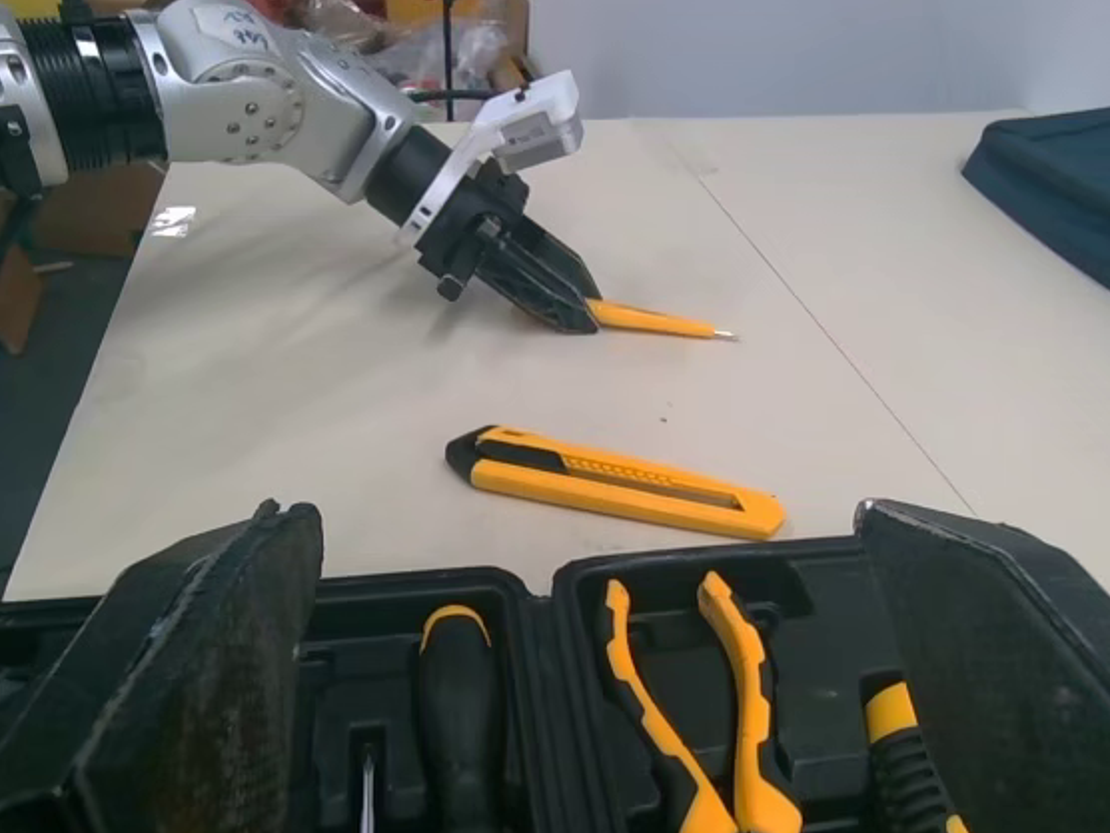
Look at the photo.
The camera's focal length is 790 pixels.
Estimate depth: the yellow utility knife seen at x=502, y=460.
Maybe 32.9cm.

